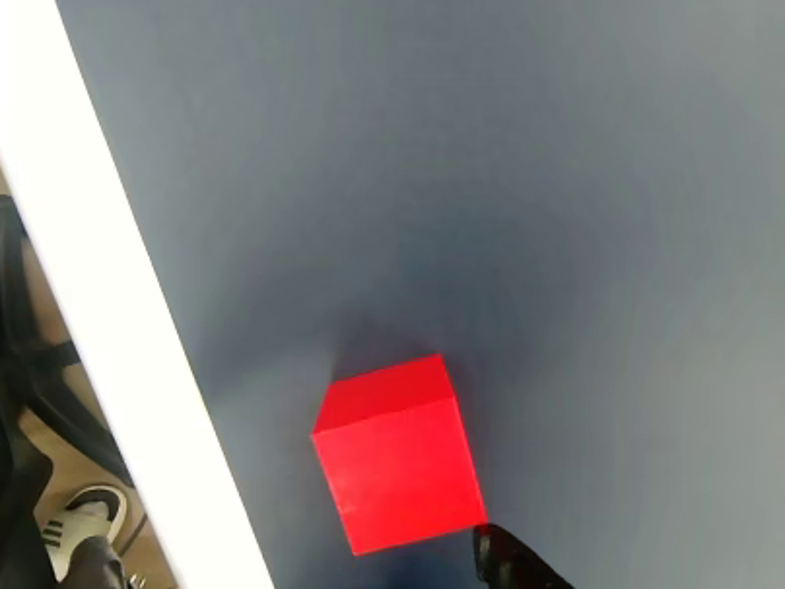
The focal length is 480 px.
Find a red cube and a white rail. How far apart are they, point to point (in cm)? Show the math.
Red cube: at (399, 451), depth ~ 11.4 cm
White rail: at (109, 273), depth ~ 14.3 cm
Gap across the image ~ 9.8 cm
Depth gap = 14.3 - 11.4 = 2.9 cm
Distance = sqrt(gap across the image**2 + depth gap**2) = sqrt(9.8**2 + 2.9**2) = 10.2 cm
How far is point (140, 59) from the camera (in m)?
0.13
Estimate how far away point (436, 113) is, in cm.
12.9
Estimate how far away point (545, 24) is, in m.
0.12
